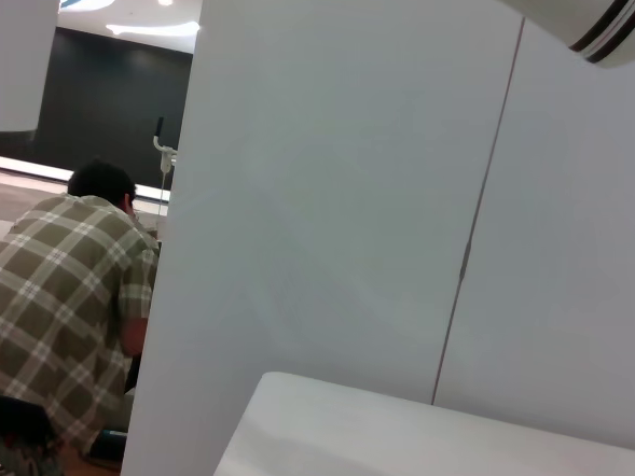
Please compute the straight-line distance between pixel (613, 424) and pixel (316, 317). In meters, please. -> Estimated: 0.37m.
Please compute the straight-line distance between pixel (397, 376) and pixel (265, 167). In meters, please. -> Estimated: 0.29m.
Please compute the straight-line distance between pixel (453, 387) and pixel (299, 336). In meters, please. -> Estimated: 0.19m.
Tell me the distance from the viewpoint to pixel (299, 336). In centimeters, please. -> Somewhere near 77cm.
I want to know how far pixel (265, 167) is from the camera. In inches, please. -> 29in, roughly.
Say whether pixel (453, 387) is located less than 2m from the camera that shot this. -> yes
